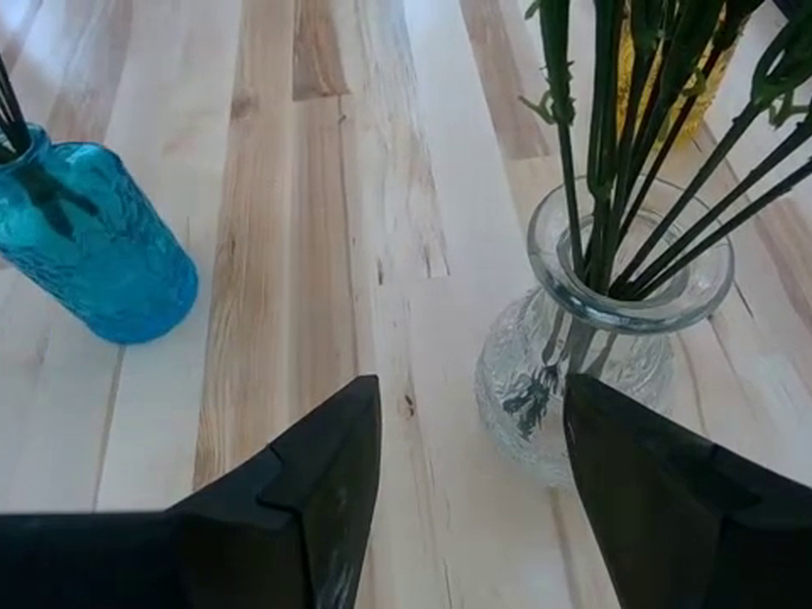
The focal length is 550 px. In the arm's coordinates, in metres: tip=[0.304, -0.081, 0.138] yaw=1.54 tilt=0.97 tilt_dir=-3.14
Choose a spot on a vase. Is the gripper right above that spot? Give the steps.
Vase: at (66, 219)
Where the gripper would land: (467, 552)
Gap right in the picture: about -0.162 m
Gap up in the picture: about 0.112 m
Picture right, in the arm's axes = (cos(yaw), sin(yaw)) = (cos(1.54), sin(1.54)) = (0.031, 1.000)
Picture up, in the arm's axes = (-sin(yaw), cos(yaw)) = (-1.000, 0.031)
Move = gap right * picture right + gap up * picture up = -0.162 * (0.031, 1.000) + 0.112 * (-1.000, 0.031) = (-0.117, -0.159) m
Target = tip + move = (0.304, -0.081) + (-0.117, -0.159) = (0.187, -0.240) m
Length of the move = sqrt((-0.117)^2 + (-0.159)^2) = 0.197 m
Lined up (within 0.02 m)? 0.197 >= 0.02, so no
